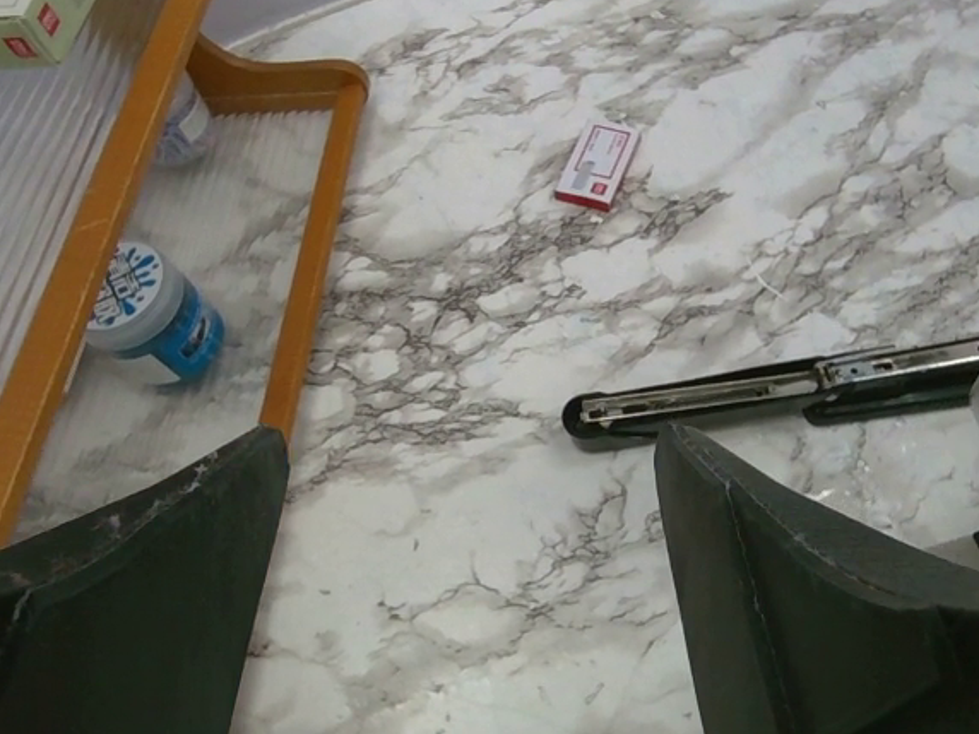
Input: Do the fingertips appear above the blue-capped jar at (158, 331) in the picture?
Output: No.
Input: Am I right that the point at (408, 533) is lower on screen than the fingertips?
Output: Yes.
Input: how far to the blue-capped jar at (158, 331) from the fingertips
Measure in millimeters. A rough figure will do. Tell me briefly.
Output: 330 mm.
